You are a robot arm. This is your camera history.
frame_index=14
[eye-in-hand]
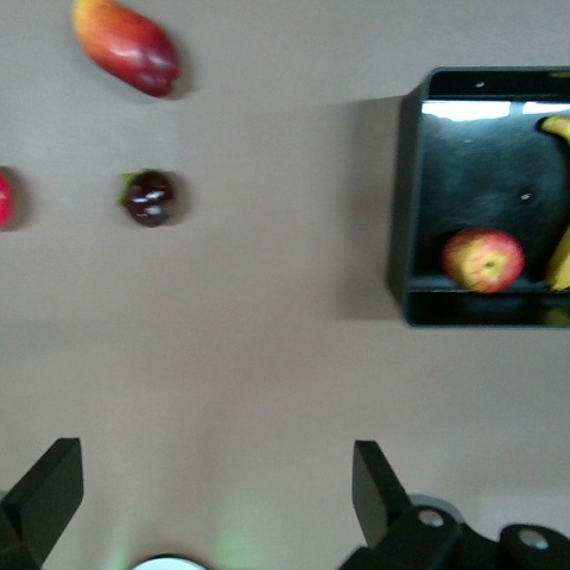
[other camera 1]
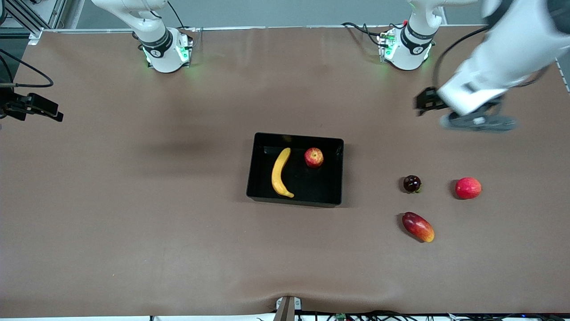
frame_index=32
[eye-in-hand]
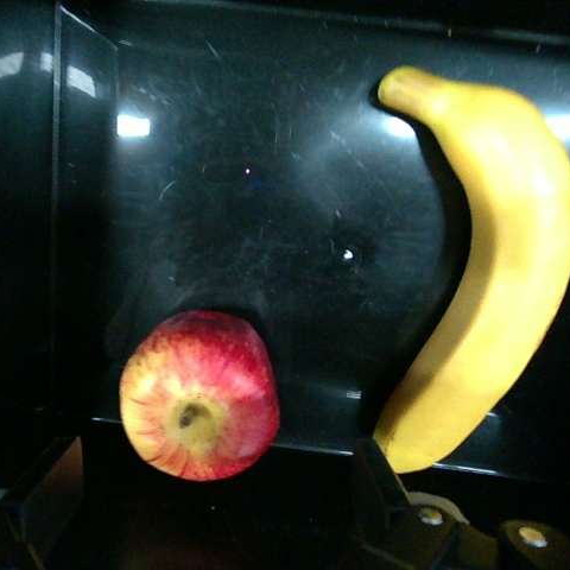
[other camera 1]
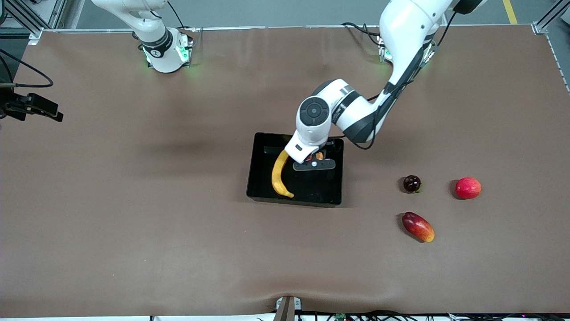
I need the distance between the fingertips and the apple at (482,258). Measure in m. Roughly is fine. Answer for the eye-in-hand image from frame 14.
0.41 m
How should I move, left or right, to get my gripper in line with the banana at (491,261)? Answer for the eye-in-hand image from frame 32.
Right
